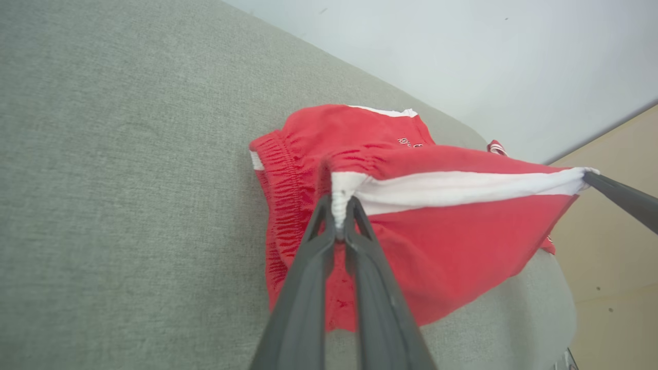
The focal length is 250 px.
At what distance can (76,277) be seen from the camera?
4.40 inches

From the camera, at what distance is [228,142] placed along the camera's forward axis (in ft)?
0.612

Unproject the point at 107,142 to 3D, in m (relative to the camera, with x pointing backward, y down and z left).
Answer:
(-0.142, -0.032, 0.132)

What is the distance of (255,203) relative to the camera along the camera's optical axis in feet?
0.581

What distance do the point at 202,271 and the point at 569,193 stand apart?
335 millimetres

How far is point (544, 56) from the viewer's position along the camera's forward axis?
0.670m

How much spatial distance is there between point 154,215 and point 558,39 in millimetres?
965

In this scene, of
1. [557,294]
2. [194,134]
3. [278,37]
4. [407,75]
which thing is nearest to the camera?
[194,134]

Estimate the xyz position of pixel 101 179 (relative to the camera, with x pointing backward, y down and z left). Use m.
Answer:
(-0.133, -0.009, 0.127)

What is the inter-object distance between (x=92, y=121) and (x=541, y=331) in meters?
0.531

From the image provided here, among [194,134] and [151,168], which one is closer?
[151,168]

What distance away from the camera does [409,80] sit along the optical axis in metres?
0.670

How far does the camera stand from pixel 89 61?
157 mm

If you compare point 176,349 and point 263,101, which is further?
point 263,101

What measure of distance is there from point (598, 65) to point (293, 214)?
3.616 feet

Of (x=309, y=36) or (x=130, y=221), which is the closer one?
(x=130, y=221)

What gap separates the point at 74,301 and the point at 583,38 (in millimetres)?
1082

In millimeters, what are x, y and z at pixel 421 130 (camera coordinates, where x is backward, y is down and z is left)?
(-365, -97, -134)

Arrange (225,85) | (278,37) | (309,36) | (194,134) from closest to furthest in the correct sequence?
1. (194,134)
2. (225,85)
3. (278,37)
4. (309,36)

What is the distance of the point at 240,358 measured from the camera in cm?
13.7

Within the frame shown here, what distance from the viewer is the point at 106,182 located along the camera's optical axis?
0.133 metres

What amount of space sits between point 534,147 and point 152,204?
134.9 cm

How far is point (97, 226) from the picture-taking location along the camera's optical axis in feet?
0.406
